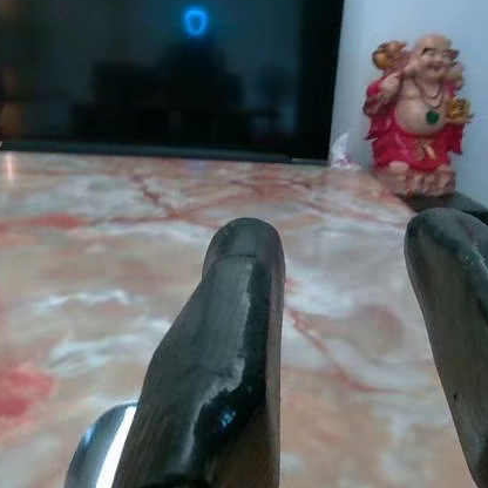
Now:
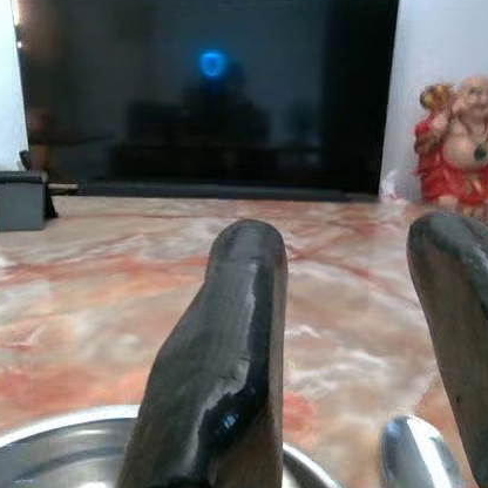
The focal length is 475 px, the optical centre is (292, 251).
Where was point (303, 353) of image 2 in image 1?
[95, 322]
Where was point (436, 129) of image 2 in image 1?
[388, 90]
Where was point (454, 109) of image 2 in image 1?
[407, 69]
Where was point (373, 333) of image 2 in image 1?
hidden
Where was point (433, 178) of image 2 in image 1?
[384, 143]
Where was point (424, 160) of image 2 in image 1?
[375, 123]
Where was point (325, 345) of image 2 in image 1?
[131, 313]
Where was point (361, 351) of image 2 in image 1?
[169, 320]
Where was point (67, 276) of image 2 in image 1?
out of view
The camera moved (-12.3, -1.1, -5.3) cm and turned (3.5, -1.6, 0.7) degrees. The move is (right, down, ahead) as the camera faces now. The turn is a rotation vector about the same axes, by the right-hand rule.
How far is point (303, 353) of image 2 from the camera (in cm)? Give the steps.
In image 1: (95, 322)
Lens distortion: small
With the camera's turn undone = (95, 322) rotated by (-3.5, 1.6, -0.7) degrees = (109, 353)
Disparity in x = 109 − 303 = -194 px
Pixels from centre = 109 − 292 = -183 px
Depth = (focal length × move right − pixels from centre × move ahead) / disparity = (475 × (-12.3) − (-183) × (-5.3)) / (-194) = (-5842.5 − 969.9) / (-194) = -6812.4 / (-194) = 35.1 cm
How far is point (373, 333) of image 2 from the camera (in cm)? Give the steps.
In image 1: hidden, so can't triangulate
Depth ≈ 38.6 cm
